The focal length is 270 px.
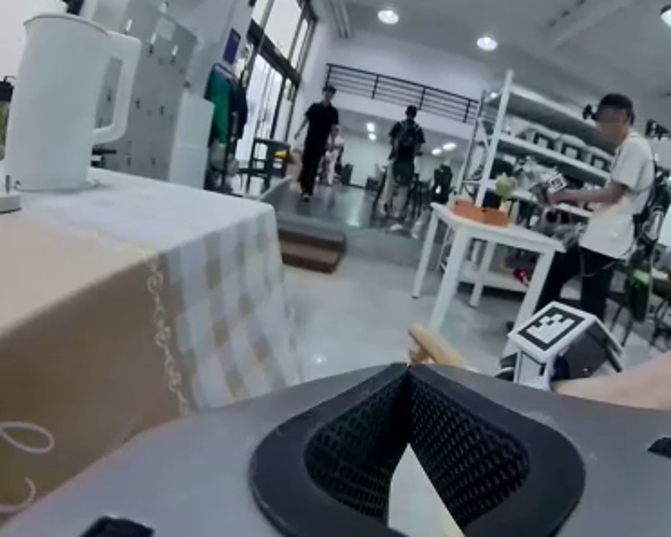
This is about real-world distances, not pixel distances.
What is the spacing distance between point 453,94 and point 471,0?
239.4 centimetres

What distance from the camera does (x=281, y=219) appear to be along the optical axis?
2.796 metres

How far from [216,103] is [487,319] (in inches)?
144.20

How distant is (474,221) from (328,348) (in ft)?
3.209

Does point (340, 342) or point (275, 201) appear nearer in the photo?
point (275, 201)

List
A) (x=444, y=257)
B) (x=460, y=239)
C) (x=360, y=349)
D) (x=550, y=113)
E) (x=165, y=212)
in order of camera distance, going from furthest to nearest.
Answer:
(x=444, y=257)
(x=550, y=113)
(x=360, y=349)
(x=460, y=239)
(x=165, y=212)

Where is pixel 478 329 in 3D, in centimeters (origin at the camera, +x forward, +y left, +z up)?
(170.8, -95.6, -44.8)

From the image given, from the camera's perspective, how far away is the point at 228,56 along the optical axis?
315.3 cm

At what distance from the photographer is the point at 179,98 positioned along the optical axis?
2.261m

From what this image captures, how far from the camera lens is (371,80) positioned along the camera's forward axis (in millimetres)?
4210

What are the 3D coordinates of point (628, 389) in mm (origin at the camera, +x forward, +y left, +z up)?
(134, -220, -108)

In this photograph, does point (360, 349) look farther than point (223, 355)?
Yes

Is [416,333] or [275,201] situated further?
[275,201]

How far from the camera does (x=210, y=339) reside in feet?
1.023

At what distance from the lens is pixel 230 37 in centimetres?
300.0

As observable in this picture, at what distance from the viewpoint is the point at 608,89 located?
1720 millimetres

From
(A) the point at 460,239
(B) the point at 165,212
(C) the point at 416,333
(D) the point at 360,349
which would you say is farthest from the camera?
(D) the point at 360,349

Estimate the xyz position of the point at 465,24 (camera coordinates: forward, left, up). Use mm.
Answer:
(1945, -1211, 2518)

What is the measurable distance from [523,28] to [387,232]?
270.7cm

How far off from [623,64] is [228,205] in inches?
158.45

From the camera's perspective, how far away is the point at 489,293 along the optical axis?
232.7cm

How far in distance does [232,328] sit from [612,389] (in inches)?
16.15

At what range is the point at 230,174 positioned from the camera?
3.750 meters
